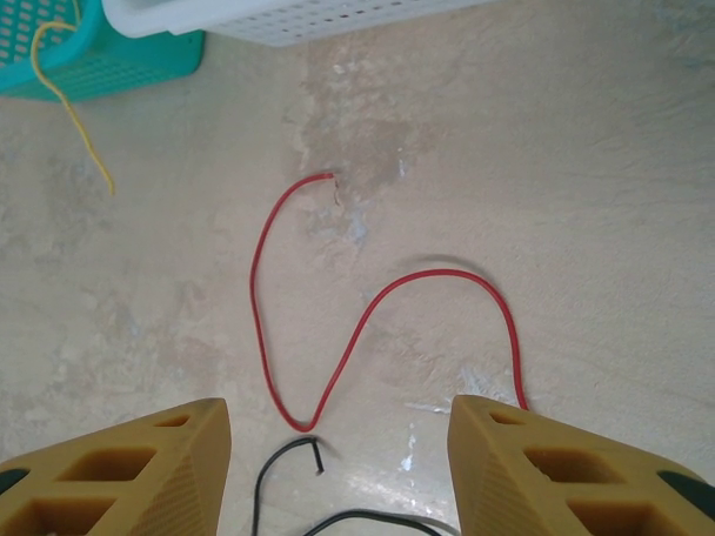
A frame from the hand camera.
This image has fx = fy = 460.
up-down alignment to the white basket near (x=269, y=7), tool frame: 77 mm up
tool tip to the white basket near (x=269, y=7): 171 mm
